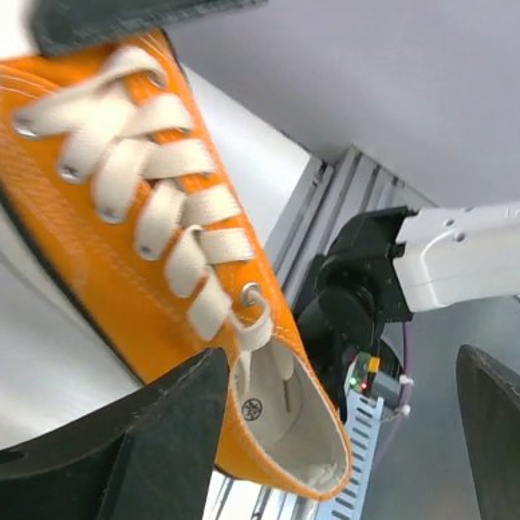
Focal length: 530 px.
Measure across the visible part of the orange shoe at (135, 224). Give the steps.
Physical size ≈ 7.8 cm
Edge pixels: (23, 276), (228, 183)
Size in the image = √((228 - 23)² + (276 - 183)²) = 225 px
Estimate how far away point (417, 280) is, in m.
0.362
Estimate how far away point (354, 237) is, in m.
0.393
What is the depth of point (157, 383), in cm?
11.4
